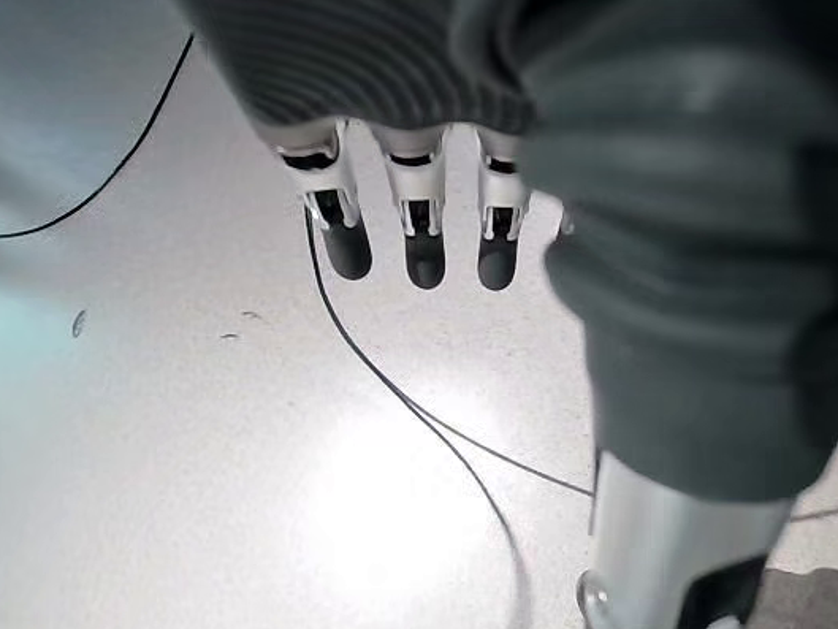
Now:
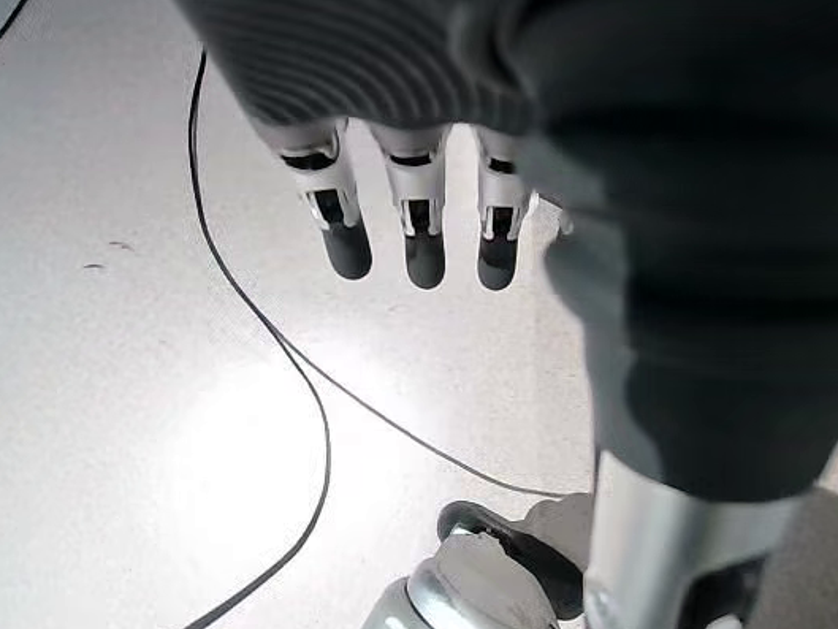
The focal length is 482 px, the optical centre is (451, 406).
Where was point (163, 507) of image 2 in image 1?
[295, 568]
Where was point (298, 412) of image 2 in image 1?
[420, 469]
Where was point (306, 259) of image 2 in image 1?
[416, 311]
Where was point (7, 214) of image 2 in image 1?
[155, 296]
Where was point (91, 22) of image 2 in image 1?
[217, 114]
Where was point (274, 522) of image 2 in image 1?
[402, 586]
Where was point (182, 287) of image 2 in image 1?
[306, 349]
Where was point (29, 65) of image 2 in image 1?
[168, 160]
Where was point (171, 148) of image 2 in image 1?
[291, 218]
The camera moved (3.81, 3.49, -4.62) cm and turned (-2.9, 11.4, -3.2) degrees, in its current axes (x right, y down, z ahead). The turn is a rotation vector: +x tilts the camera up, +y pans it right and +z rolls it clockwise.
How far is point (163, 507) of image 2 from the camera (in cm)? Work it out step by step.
Match in image 1: (295, 568)
Lens distortion: small
Without the rotation = (295, 568) rotated by (2.9, -11.4, 3.2) degrees = (175, 542)
Parallax in y = 542 - 507 = 35 px
Pixels from centre = 542 - 406 = 136 px
Depth = (focal length * move down - pixels from centre * move ahead) / parallax = (482 * 3.49 - 136 * (-4.62)) / 35 = (1682.18 - (-628.32)) / 35 = 2310.5 / 35 = 66.0 cm
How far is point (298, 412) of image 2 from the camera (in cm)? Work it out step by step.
Match in image 1: (420, 469)
Lens distortion: small
Without the rotation = (420, 469) rotated by (2.9, -11.4, 3.2) degrees = (319, 441)
Parallax in y = 441 - 412 = 29 px
Pixels from centre = 441 - 406 = 35 px
Depth = (focal length * move down - pixels from centre * move ahead) / parallax = (482 * 3.49 - 35 * (-4.62)) / 29 = (1682.18 - (-161.7)) / 29 = 1843.88 / 29 = 63.6 cm
